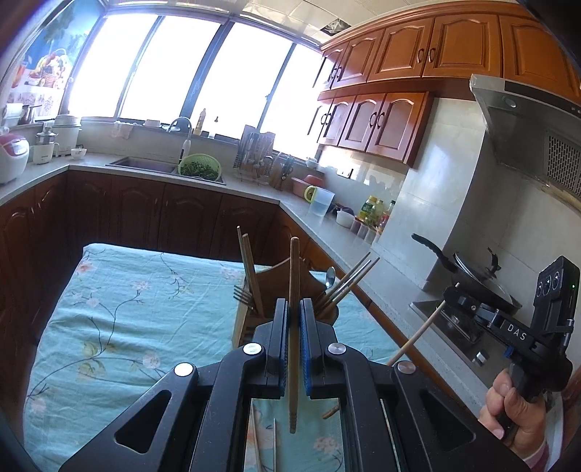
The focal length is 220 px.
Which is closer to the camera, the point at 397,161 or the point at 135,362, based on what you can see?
the point at 135,362

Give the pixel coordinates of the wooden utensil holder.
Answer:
(251,327)

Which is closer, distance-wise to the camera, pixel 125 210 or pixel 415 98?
pixel 415 98

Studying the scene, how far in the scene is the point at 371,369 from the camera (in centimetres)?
6.5

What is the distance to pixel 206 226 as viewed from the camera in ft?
4.505

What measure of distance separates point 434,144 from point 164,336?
119.1cm

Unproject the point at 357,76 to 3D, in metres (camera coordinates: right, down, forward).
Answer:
(0.428, -1.156, 1.139)

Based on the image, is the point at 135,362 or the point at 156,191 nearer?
the point at 135,362

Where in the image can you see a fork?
[242, 296]

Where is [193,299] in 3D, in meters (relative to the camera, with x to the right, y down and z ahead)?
(-0.223, 0.113, 0.460)

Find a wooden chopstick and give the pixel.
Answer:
(293,276)

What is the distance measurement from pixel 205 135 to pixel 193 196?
775mm

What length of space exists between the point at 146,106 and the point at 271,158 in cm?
124.9

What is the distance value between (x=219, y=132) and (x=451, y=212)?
1.837m

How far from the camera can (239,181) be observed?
165.6 centimetres

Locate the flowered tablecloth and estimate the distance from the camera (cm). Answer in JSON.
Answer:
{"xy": [120, 320], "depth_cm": 31.7}

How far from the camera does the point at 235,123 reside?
1753 mm

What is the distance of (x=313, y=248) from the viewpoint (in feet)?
3.343

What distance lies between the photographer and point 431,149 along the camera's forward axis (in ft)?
2.701

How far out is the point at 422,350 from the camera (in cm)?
44.8

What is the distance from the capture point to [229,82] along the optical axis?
153.7 centimetres
